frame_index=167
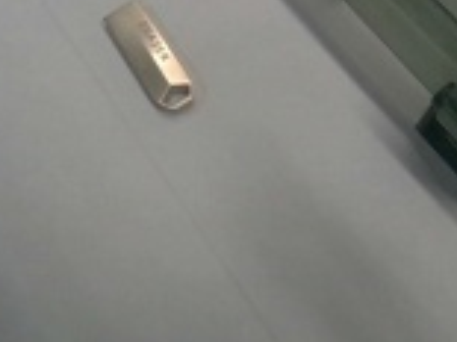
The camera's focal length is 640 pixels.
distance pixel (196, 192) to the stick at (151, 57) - 0.042 m
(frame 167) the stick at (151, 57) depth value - 0.184 m
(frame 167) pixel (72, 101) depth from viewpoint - 0.187 m
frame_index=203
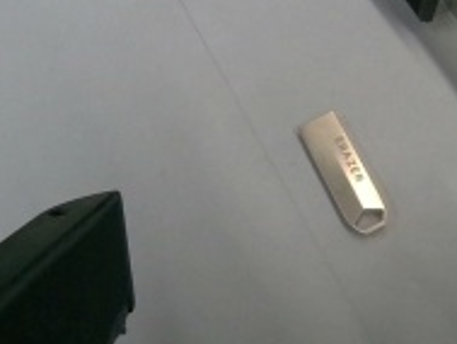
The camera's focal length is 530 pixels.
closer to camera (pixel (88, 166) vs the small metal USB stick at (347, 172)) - the small metal USB stick at (347, 172)
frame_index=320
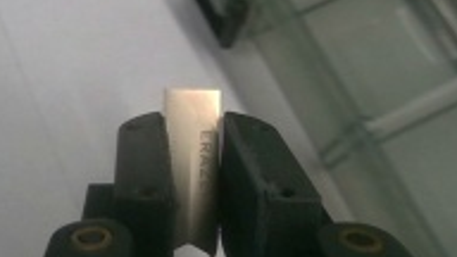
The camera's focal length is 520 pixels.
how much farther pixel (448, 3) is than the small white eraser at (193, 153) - 0.081 m
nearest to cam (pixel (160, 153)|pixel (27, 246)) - pixel (160, 153)
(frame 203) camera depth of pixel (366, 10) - 0.165 m
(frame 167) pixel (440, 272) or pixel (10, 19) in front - pixel (440, 272)
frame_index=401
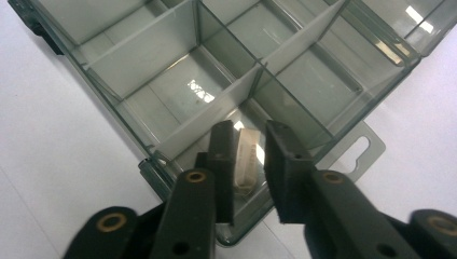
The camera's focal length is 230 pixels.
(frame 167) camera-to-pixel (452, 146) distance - 0.159 m
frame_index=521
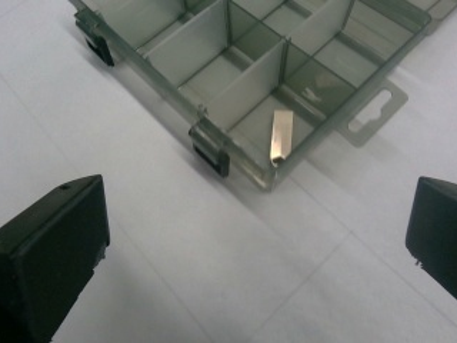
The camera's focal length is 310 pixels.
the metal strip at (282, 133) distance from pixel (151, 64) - 0.084 m
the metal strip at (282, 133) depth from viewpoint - 0.187 m
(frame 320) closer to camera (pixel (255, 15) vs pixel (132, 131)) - pixel (132, 131)
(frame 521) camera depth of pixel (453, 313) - 0.152 m
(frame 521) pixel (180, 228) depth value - 0.176 m
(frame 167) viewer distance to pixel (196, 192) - 0.177 m
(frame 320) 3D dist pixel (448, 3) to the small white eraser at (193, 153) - 0.120 m
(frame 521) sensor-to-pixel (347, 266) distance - 0.163 m
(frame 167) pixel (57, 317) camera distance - 0.172 m
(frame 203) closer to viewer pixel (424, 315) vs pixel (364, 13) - pixel (424, 315)
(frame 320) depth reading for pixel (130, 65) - 0.166 m
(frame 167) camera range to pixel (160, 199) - 0.177 m
